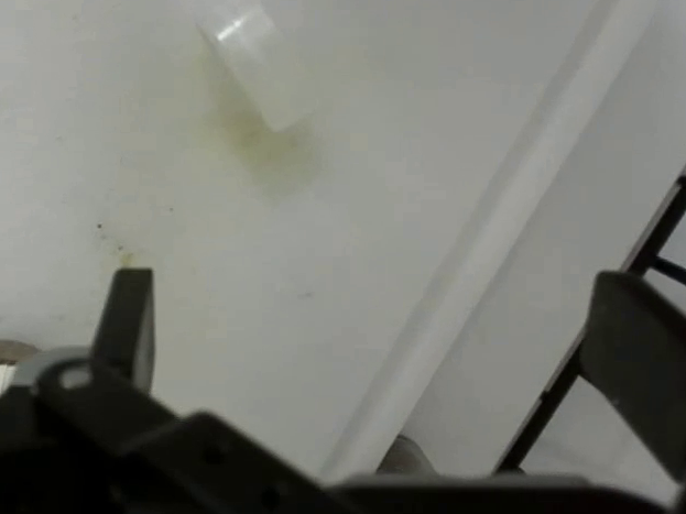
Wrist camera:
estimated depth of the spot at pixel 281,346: 303 millimetres
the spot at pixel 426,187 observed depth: 299 millimetres
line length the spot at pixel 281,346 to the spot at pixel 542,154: 118 millimetres
